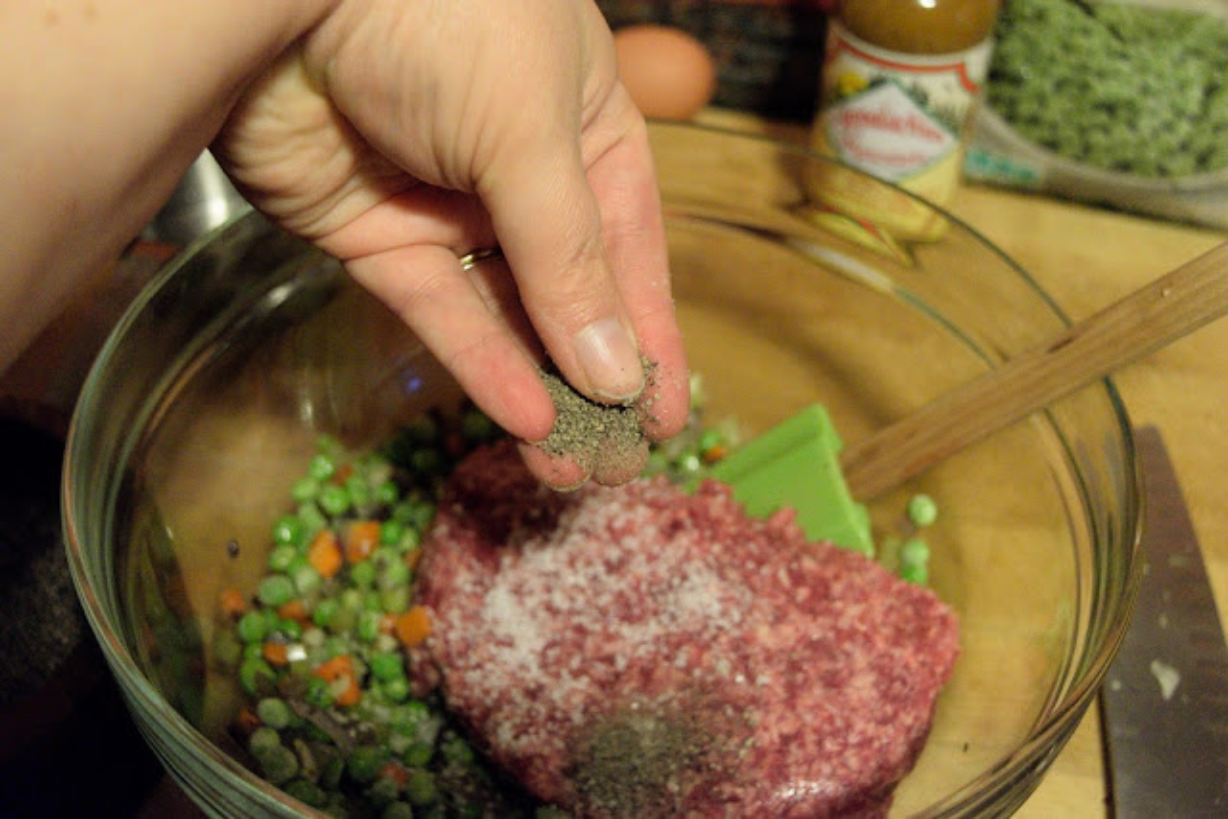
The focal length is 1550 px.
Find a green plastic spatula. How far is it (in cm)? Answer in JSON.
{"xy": [799, 480], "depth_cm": 55.6}
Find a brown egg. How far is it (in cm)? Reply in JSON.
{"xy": [664, 70], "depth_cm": 66.8}
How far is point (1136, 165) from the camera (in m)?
0.656
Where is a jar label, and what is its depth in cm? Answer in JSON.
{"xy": [898, 110], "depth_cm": 59.9}
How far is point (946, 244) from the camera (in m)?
0.564
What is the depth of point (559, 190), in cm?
42.0
